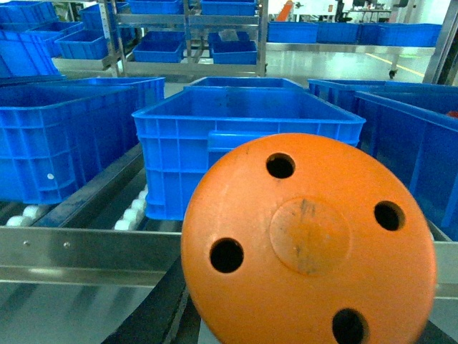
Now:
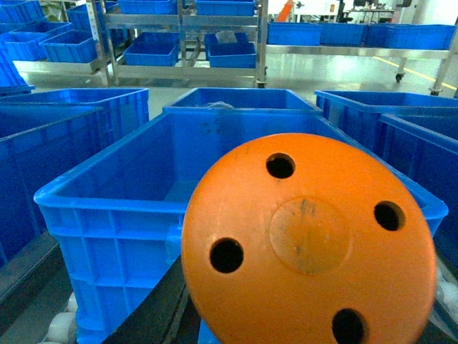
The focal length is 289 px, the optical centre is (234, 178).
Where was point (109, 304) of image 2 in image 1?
[169, 186]
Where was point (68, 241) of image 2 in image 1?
[148, 142]
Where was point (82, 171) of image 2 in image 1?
[150, 108]
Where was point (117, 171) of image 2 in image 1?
hidden
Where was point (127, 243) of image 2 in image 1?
[183, 144]
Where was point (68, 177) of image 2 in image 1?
[145, 110]
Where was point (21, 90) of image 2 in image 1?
[54, 78]
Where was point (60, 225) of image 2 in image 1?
[145, 132]
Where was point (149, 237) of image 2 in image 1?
[198, 137]
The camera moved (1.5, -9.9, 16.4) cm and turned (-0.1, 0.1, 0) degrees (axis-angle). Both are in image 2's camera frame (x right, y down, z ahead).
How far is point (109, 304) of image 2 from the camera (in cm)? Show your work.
In image 1: (169, 186)
Lens distortion: small
With the camera's turn undone = (169, 186) rotated by (0.1, -0.1, 0) degrees = (168, 185)
Disparity in y = 185 − 304 = -119 px
Pixels from centre = 185 − 178 = 7 px
Depth = (focal length × move down − pixels from centre × move ahead) / disparity = (289 × (-9.9) − 7 × 16.4) / (-119) = (-2861.1 − 114.8) / (-119) = -2975.9 / (-119) = 25.0 cm
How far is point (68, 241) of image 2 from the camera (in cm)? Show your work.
In image 1: (148, 142)
Lens distortion: small
With the camera's turn undone = (148, 142) rotated by (0.1, -0.1, 0) degrees = (147, 141)
Disparity in y = 141 − 241 = -100 px
Pixels from centre = 141 − 178 = -37 px
Depth = (focal length × move down − pixels from centre × move ahead) / disparity = (289 × (-9.9) − (-37) × 16.4) / (-100) = (-2861.1 − (-606.8)) / (-100) = -2254.3 / (-100) = 22.5 cm
